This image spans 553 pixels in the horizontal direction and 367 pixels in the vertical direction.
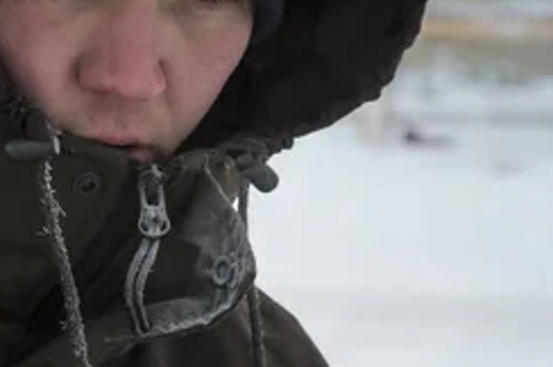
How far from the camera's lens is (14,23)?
160 cm

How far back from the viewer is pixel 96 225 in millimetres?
1638

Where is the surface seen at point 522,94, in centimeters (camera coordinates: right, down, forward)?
(130, -47, 1032)

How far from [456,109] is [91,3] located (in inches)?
342

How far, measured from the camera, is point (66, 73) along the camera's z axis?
5.24 feet

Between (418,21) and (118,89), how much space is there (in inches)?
17.8

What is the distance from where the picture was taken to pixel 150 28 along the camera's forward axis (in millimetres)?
1614

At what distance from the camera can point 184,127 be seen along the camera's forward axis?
5.57ft

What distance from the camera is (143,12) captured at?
1.61 m

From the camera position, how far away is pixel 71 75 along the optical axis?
62.9 inches

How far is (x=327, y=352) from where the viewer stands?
6198mm

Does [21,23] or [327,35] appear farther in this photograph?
[327,35]

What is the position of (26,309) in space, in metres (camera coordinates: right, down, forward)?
(-0.21, 0.11, 1.64)

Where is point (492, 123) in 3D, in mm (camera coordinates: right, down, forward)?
(1127, -313, 10135)

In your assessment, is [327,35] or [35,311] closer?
[35,311]

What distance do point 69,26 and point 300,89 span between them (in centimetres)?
39

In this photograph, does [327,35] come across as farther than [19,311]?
Yes

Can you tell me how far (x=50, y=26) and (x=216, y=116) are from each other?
34cm

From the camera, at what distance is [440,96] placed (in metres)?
10.3

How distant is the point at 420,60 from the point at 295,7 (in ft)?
28.0

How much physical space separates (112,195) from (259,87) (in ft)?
1.12
